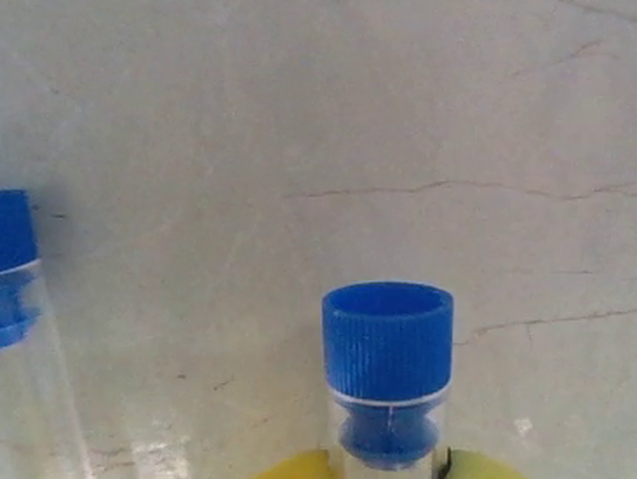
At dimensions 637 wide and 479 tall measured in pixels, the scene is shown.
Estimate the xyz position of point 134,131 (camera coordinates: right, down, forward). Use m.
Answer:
(-0.026, -0.015, 0.099)

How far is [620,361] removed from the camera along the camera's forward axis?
10.3 cm

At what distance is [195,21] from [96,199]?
2.9 cm

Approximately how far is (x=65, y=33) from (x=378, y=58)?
4.3cm

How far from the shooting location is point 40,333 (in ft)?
0.345

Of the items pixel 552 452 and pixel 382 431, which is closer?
pixel 382 431

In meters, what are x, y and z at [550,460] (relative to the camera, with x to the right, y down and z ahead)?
(0.037, 0.035, 0.107)

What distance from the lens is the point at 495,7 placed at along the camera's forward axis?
0.095 m

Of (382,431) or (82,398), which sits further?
(82,398)

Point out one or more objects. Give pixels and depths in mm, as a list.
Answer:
- blue-capped tube (387,357): 75 mm
- table (557,26): 95 mm

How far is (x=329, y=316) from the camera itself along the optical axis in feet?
0.259

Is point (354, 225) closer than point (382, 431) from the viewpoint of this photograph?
No

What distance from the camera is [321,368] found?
0.345 ft

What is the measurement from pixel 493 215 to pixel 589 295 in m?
0.020

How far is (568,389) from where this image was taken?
0.105 m

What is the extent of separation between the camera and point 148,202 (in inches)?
3.98

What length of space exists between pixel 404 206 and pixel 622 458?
5.5cm

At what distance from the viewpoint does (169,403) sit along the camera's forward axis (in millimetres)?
107
